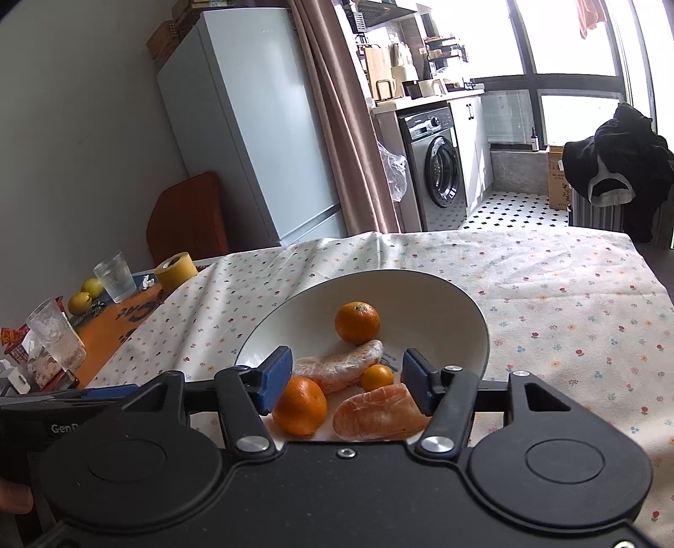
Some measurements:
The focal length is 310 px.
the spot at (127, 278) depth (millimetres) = 594
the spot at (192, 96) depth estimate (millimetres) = 901
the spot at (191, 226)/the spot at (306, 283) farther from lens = spot at (191, 226)
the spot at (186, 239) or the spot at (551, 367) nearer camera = spot at (551, 367)
